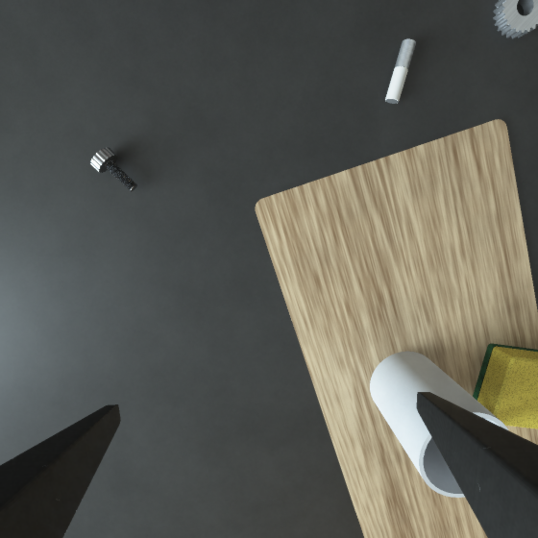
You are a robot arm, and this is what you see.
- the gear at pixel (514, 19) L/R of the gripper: Right.
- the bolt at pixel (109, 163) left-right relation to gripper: Left.
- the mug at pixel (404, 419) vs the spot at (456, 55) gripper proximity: The mug at pixel (404, 419).
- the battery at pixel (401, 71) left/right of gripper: Right.
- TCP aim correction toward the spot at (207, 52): 5 cm to the left, then 17 cm up.
